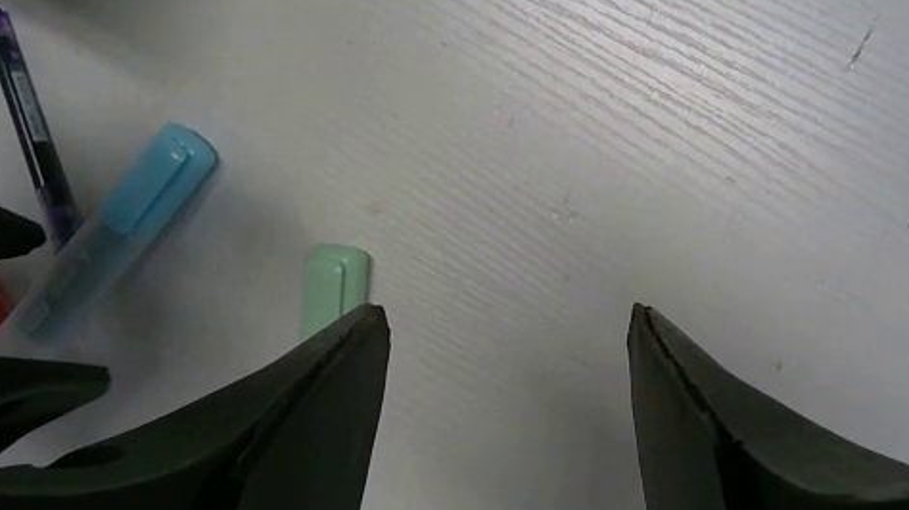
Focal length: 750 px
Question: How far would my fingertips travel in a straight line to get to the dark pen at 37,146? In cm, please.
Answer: 25.7 centimetres.

